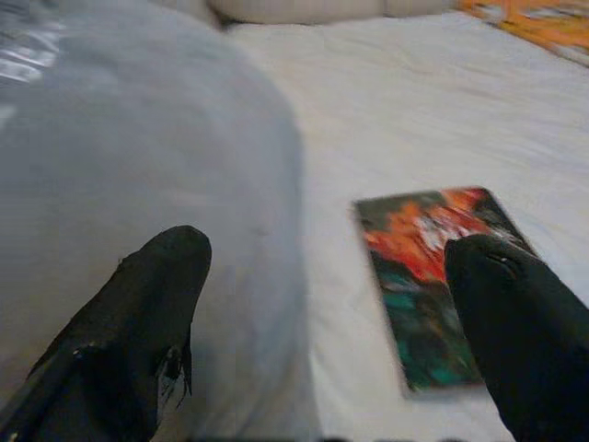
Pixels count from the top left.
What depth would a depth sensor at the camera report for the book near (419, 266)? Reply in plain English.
The distance between the lens and the book near (419, 266) is 34.5 centimetres.
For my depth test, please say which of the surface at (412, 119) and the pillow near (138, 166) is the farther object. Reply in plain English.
Of the surface at (412, 119) and the pillow near (138, 166), the more remote from the camera is the surface at (412, 119).
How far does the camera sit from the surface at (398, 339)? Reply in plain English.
The distance between the lens and the surface at (398, 339) is 29.2 centimetres.
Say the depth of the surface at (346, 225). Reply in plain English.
The surface at (346, 225) is at a depth of 40.6 centimetres.
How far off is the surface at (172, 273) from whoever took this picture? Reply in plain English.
The z-distance from the camera to the surface at (172, 273) is 7.7 centimetres.
